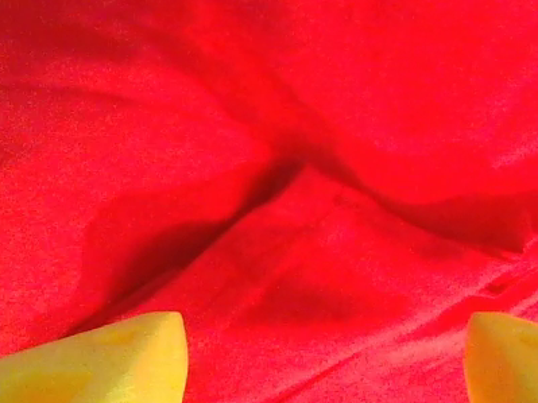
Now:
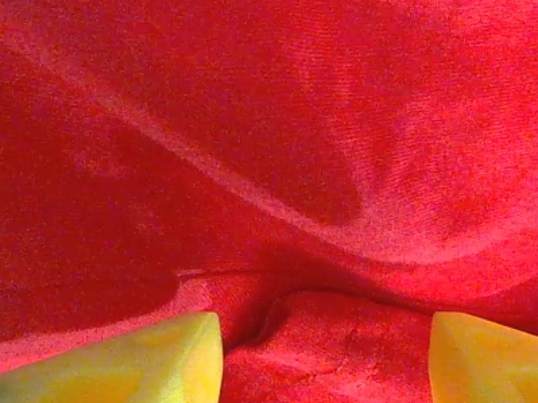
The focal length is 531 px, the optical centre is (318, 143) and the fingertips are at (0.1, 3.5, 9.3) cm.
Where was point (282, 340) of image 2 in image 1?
[292, 201]
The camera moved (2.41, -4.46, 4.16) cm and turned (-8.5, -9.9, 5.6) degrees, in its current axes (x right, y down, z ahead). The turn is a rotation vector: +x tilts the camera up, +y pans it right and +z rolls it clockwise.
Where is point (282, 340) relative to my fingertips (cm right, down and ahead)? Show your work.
Same point in image 1: (292, 201)
Lens distortion: small
Without the rotation = (292, 201) rotated by (8.5, 9.9, -5.6) degrees = (386, 120)
Disparity in y = 120 - 340 = -220 px
Pixels from centre = 120 - 143 = -23 px
Depth = (focal length * move down - pixels from centre * move ahead) / disparity = (531 * (-4.46) - (-23) * 4.16) / (-220) = (-2368.26 - (-95.68)) / (-220) = -2272.58 / (-220) = 10.3 cm
Right of the camera = (x - centre x) * depth / focal length = (282 - 318) * 10.3 / 531 = -0.7 cm
Down from the camera = (y - centre y) * depth / focal length = (340 - 143) * 10.3 / 531 = 3.8 cm
From the fingertips = (right, down, depth) - fingertips = (-0.7, 3.8, 10.3) - (0.1, 3.5, 9.3) = (-0.8, 0.3, 1.0) cm
Would the fingertips close on that exact spot? maybe
